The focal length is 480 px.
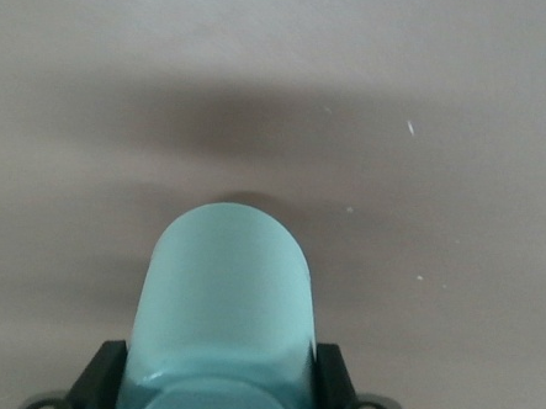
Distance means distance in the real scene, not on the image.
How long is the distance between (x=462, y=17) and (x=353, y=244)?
0.386 ft

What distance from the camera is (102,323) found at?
10.03 inches

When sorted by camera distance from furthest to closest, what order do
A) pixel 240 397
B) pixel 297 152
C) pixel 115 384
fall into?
1. pixel 297 152
2. pixel 115 384
3. pixel 240 397

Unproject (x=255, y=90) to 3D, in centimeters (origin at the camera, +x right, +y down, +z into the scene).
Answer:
(-0.8, -5.3, 21.9)

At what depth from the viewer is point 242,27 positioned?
0.690 ft

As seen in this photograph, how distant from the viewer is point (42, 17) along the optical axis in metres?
0.205

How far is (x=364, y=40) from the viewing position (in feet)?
0.703

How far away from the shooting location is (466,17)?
0.700 ft

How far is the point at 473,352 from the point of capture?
27.1 centimetres

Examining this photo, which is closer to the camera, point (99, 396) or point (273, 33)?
point (99, 396)

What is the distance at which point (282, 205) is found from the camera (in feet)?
0.781

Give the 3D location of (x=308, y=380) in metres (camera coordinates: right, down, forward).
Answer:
(0.010, 0.048, 0.131)

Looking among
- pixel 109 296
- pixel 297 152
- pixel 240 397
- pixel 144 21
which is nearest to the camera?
pixel 240 397

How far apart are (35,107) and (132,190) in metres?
0.059

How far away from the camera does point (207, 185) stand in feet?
0.764

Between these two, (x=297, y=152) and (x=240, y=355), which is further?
(x=297, y=152)

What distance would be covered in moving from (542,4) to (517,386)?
206mm

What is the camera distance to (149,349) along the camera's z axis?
0.126m

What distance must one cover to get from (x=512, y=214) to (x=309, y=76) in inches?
4.92

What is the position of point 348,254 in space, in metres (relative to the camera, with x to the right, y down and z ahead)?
(0.038, 0.026, 0.248)

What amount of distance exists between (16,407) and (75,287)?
0.290 feet

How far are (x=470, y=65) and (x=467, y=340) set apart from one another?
148 mm

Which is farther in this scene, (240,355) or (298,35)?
(298,35)
